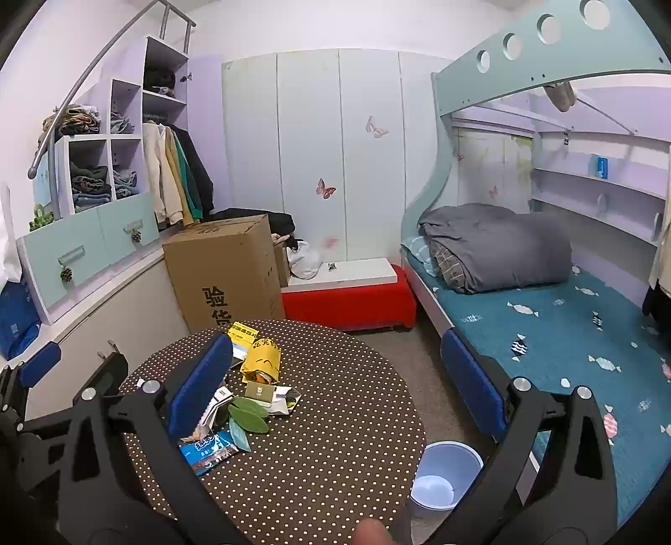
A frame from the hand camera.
farthest of the spot at pixel x=440, y=183 and the spot at pixel x=545, y=374: spot at pixel x=440, y=183
3D dist the spot at pixel x=440, y=183 to the spot at pixel x=545, y=374 (mm): 1343
nearer to lens (the spot at pixel x=417, y=248 / the spot at pixel x=289, y=442): spot at pixel x=289, y=442
the spot at pixel x=205, y=286 depth (from camera) (mm): 1032
range to the spot at pixel x=406, y=455 (mm): 259
distance camera to the spot at pixel x=394, y=42 (mm): 1262
